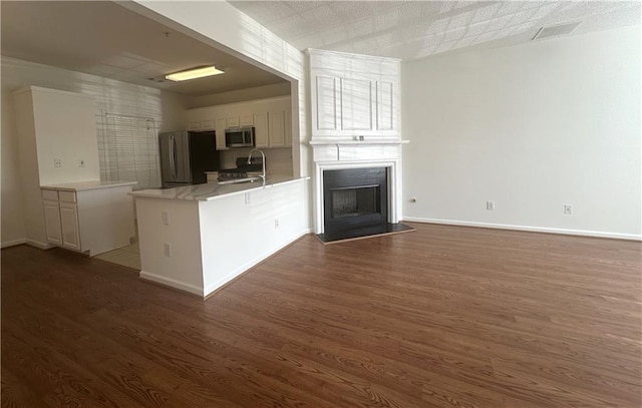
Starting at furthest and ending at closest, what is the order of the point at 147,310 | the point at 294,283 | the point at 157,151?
the point at 157,151 > the point at 294,283 > the point at 147,310

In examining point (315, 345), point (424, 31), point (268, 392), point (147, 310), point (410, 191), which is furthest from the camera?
point (410, 191)

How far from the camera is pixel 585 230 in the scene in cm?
443

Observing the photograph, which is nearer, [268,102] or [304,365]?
[304,365]

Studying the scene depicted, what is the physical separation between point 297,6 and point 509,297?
3.35 meters

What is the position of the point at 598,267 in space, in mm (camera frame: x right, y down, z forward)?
(2889, 658, 3254)

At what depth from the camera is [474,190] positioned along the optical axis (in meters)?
5.04

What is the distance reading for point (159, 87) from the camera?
6.18 meters

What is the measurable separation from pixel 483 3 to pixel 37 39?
5.06 m

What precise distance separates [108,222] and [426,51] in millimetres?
5202

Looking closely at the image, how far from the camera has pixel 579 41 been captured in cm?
421

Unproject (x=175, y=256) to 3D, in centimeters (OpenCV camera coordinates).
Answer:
(-136, 49, 291)

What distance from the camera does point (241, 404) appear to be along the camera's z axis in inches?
60.7

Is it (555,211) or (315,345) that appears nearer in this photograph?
(315,345)

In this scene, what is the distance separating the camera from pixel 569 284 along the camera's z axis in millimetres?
2850

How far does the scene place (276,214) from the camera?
157 inches

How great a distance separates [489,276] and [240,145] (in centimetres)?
464

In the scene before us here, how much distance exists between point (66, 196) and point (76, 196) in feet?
0.82

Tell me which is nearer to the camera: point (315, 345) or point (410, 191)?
point (315, 345)

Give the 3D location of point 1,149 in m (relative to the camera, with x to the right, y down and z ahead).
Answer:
(-4.37, -0.74, 4.28)

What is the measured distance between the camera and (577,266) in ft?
10.8

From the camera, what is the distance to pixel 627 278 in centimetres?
296

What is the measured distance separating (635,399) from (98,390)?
8.94 feet
